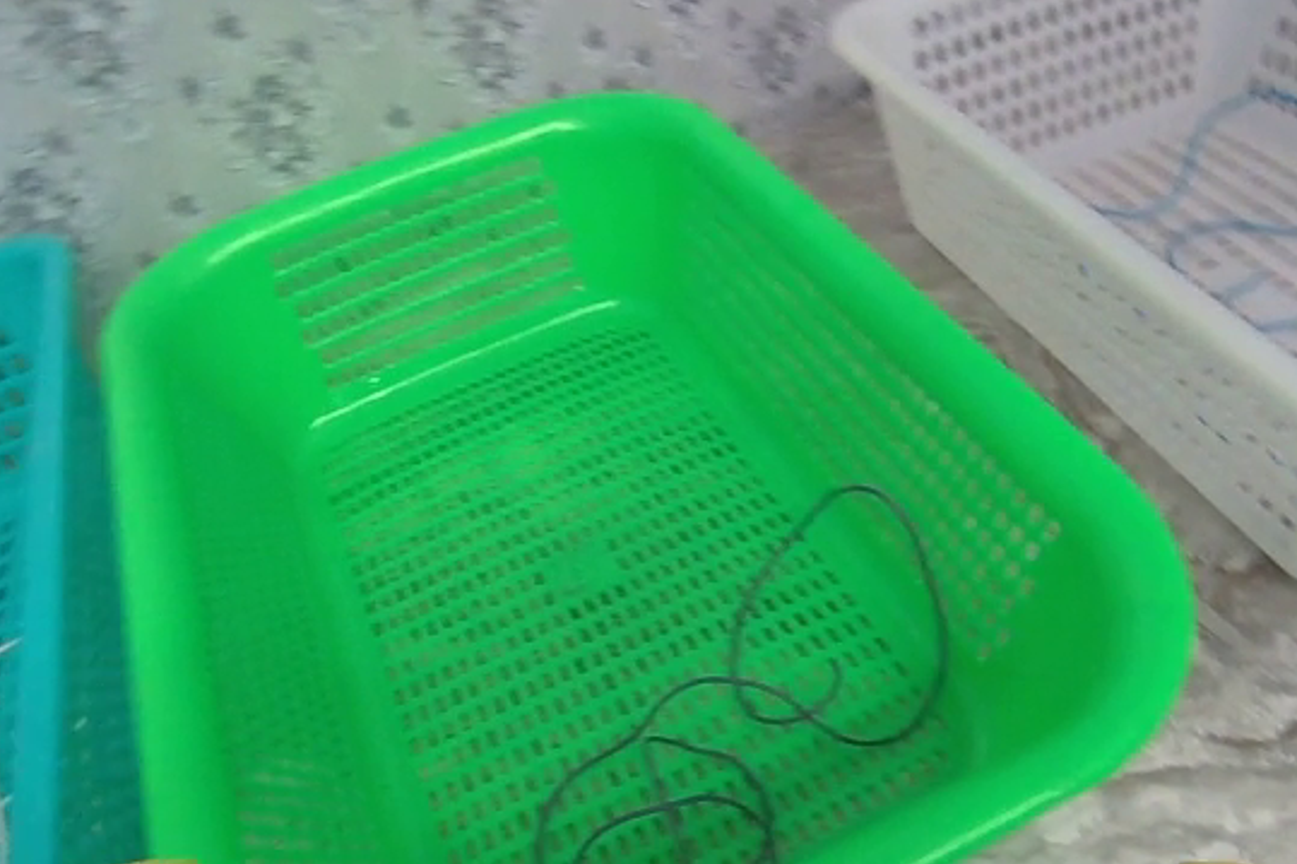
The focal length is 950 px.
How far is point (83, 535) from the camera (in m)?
0.302
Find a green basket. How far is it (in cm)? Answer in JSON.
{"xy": [475, 417], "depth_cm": 44.6}
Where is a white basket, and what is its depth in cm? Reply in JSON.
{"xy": [1035, 102], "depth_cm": 47.8}
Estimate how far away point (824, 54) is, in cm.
58.5
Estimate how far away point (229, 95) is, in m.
0.441
